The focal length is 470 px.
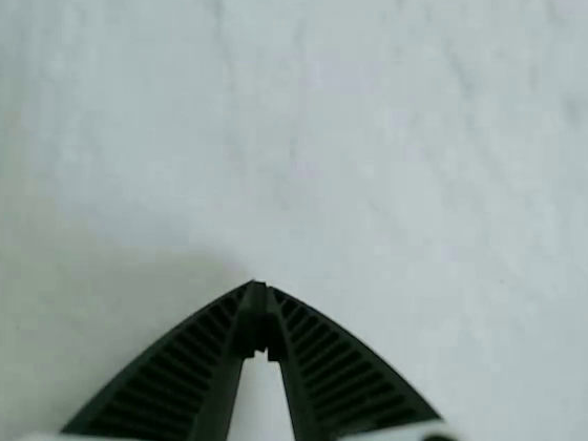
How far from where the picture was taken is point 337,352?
0.098 m

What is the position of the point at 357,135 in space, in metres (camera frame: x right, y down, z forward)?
(0.020, -0.026, 0.147)

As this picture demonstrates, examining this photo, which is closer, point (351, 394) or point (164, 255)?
point (351, 394)

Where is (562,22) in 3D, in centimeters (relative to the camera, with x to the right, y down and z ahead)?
(8.6, -6.3, 15.3)

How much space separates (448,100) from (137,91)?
0.316 ft

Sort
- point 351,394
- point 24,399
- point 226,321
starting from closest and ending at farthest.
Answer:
point 351,394 → point 226,321 → point 24,399

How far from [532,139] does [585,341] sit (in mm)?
63

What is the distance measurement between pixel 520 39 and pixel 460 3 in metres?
0.022

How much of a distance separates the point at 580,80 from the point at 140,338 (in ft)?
0.512

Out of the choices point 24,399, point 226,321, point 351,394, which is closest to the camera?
point 351,394

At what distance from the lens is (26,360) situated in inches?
5.30

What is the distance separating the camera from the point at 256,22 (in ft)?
0.494

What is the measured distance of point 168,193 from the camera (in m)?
0.143

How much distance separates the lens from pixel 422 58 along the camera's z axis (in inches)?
5.92

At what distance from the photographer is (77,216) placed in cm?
14.1

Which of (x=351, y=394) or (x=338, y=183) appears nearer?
(x=351, y=394)

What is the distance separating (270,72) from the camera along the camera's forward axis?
0.148m

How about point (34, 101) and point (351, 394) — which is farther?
point (34, 101)

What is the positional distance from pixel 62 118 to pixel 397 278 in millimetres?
112

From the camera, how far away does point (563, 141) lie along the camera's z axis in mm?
148

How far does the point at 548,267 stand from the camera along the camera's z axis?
0.143m

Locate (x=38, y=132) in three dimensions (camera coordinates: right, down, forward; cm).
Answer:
(-7.7, -2.6, 14.4)

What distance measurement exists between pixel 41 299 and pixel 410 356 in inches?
4.26
